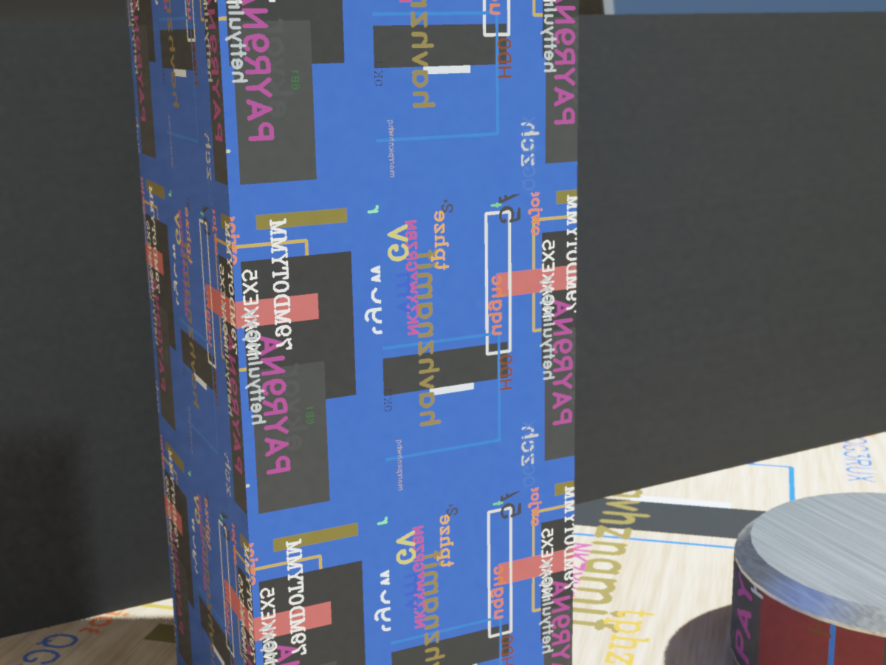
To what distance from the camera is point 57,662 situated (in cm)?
33.5

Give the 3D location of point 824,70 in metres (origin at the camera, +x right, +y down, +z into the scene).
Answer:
(0.141, -0.097, 0.455)

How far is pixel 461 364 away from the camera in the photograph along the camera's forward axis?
10.04 inches

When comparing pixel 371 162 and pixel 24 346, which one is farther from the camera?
pixel 24 346

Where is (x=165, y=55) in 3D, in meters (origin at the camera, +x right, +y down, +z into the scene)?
(-0.058, -0.058, 0.258)

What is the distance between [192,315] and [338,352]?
0.132 feet

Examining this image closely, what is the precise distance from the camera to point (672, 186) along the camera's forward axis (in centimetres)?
43.1

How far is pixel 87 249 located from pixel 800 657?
21.4 cm

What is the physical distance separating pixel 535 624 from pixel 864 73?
0.285m

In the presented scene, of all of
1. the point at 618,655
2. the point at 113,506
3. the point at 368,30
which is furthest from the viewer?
the point at 113,506

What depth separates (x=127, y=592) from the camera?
0.364m

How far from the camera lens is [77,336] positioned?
1.121 ft

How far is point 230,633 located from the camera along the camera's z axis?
26.6 centimetres

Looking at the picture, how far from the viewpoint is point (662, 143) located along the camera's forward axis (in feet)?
1.396

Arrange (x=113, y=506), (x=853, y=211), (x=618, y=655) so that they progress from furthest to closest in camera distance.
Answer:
(x=853, y=211), (x=113, y=506), (x=618, y=655)

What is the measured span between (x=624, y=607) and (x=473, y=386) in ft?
0.437

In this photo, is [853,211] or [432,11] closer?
[432,11]

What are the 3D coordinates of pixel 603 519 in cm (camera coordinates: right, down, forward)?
(5.6, 6.5, 42.6)

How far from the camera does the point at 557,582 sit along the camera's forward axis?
27.8 centimetres

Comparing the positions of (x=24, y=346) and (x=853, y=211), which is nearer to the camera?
(x=24, y=346)

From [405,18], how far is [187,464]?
11.7 cm

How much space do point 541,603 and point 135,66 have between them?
155 millimetres

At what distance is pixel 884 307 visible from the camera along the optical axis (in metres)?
0.496
